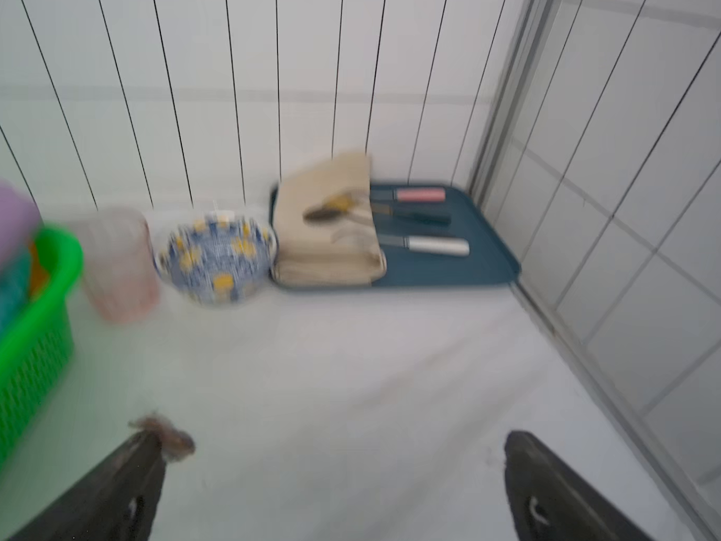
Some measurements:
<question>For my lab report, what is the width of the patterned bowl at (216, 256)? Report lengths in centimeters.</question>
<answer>The patterned bowl at (216, 256): about 11.9 cm.</answer>
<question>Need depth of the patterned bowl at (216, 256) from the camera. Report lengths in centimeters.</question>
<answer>It's 39.9 cm away.</answer>
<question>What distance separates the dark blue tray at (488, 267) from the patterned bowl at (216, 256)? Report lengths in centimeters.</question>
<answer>Straight line: 33.7 cm.</answer>
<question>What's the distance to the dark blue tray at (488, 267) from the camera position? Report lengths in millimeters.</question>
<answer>I'd say 454 mm.</answer>
